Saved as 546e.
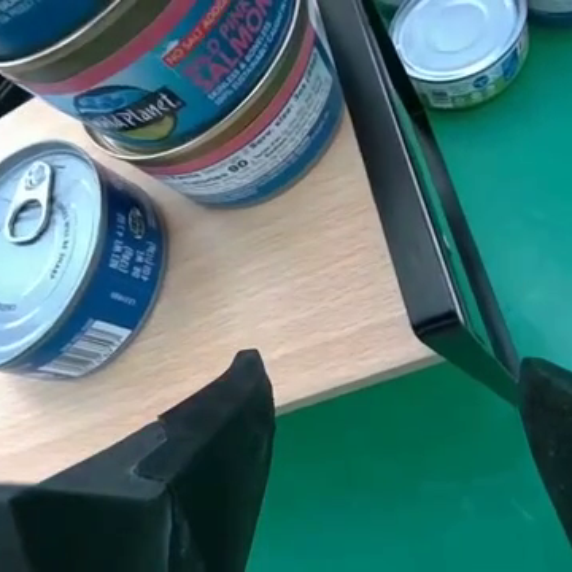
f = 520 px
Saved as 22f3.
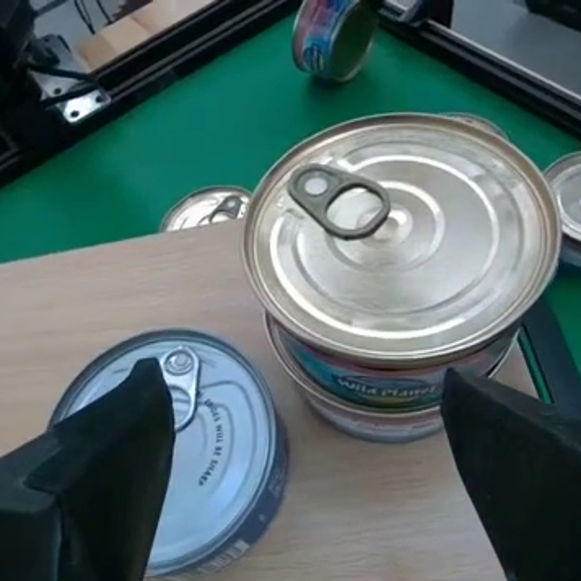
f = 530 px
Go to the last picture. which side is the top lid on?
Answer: Right.
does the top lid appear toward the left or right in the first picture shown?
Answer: Left.
